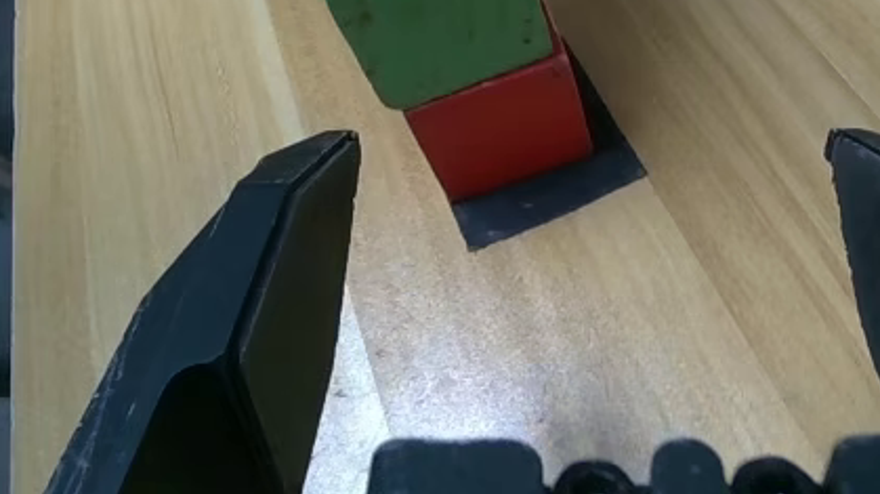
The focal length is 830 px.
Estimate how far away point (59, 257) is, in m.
0.231
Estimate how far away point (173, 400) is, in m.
0.075
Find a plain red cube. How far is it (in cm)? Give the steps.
Pixel: (515, 127)
Edges: (431, 167), (577, 88)
Span in pixels = sqrt((577 - 431)**2 + (167 - 88)**2) = 166 px
Real span ~ 4.0 cm
Distance from the camera = focal length * real span / span in pixels = 830 * 4.0 / 166 = 20.0 cm
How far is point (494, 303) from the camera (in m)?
0.196
